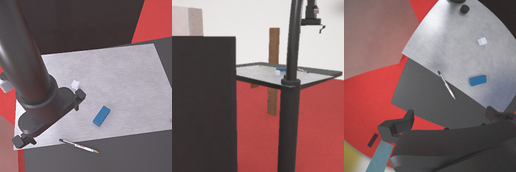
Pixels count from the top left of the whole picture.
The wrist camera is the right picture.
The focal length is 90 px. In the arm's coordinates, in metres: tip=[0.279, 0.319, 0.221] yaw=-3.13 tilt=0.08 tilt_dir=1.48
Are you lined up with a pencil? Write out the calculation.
Pencil: pixel (446, 84)
Spot straight below the gripper: (440, 77)
Gap right in the image ~ 0.023 m
Gap up in the image ~ -0.027 m
Image right, in the arm's axes = (cos(yaw), sin(yaw)) = (cos(-3.13), sin(-3.13)) = (-1.000, -0.012)
Image up, in the arm's axes = (-sin(yaw), cos(yaw)) = (0.012, -1.000)
Move = gap right * image right + gap up * image up = 0.023 * (-1.000, -0.012) + (-0.027) * (0.012, -1.000) = (-0.023, 0.027) m
Goal = tip + move = (0.279, 0.319) + (-0.023, 0.027) = (0.256, 0.346) m
Length of the move = sqrt((-0.023)**2 + 0.027**2) = 0.035 m
Lined up (within 0.02 m)? 0.035 >= 0.02, so no
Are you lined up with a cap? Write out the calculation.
Cap: pixel (464, 9)
Spot straight below the gripper: (440, 77)
Gap right in the image ~ 0.094 m
Gap up in the image ~ 0.269 m
Image right, in the arm's axes = (cos(yaw), sin(yaw)) = (cos(-3.13), sin(-3.13)) = (-1.000, -0.012)
Image up, in the arm's axes = (-sin(yaw), cos(yaw)) = (0.012, -1.000)
Move = gap right * image right + gap up * image up = 0.094 * (-1.000, -0.012) + 0.269 * (0.012, -1.000) = (-0.091, -0.270) m
Goal = tip + move = (0.279, 0.319) + (-0.091, -0.270) = (0.188, 0.049) m
Length of the move = sqrt((-0.091)**2 + (-0.270)**2) = 0.285 m
Lined up (within 0.02 m)? 0.285 >= 0.02, so no
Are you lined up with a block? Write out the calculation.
Block: pixel (478, 80)
Spot straight below the gripper: (440, 77)
Gap right in the image ~ 0.149 m
Gap up in the image ~ -0.008 m
Image right, in the arm's axes = (cos(yaw), sin(yaw)) = (cos(-3.13), sin(-3.13)) = (-1.000, -0.012)
Image up, in the arm's axes = (-sin(yaw), cos(yaw)) = (0.012, -1.000)
Move = gap right * image right + gap up * image up = 0.149 * (-1.000, -0.012) + (-0.008) * (0.012, -1.000) = (-0.149, 0.006) m
Goal = tip + move = (0.279, 0.319) + (-0.149, 0.006) = (0.130, 0.325) m
Length of the move = sqrt((-0.149)**2 + 0.006**2) = 0.149 m
Lined up (within 0.02 m)? 0.149 >= 0.02, so no
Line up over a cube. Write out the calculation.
Cube: pixel (482, 41)
Spot straight below the gripper: (440, 77)
Gap right in the image ~ 0.158 m
Gap up in the image ~ 0.146 m
Image right, in the arm's axes = (cos(yaw), sin(yaw)) = (cos(-3.13), sin(-3.13)) = (-1.000, -0.012)
Image up, in the arm's axes = (-sin(yaw), cos(yaw)) = (0.012, -1.000)
Move = gap right * image right + gap up * image up = 0.158 * (-1.000, -0.012) + 0.146 * (0.012, -1.000) = (-0.156, -0.148) m
Goal = tip + move = (0.279, 0.319) + (-0.156, -0.148) = (0.123, 0.171) m
Length of the move = sqrt((-0.156)**2 + (-0.148)**2) = 0.215 m
Lined up to begin with (within 0.02 m)? 0.215 >= 0.02, so no
